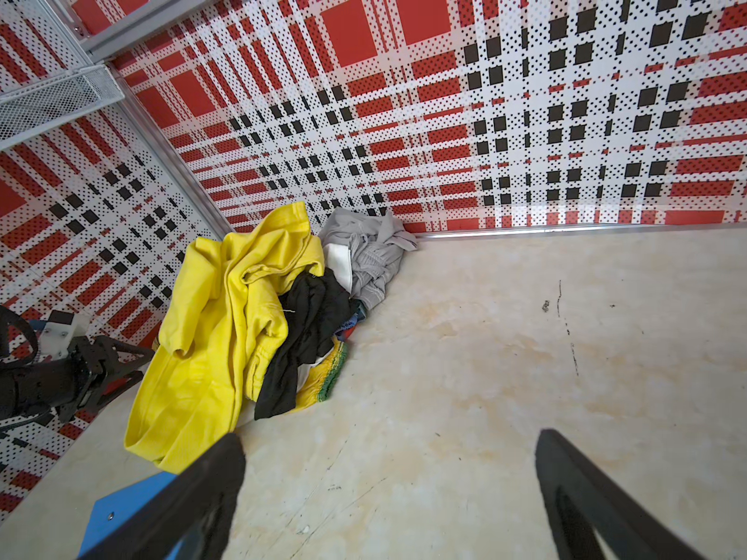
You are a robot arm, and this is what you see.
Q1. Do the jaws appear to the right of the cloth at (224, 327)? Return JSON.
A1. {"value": true}

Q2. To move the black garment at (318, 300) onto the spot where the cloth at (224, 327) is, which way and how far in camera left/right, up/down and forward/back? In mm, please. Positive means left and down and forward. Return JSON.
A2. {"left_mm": 128, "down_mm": 35, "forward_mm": -11}

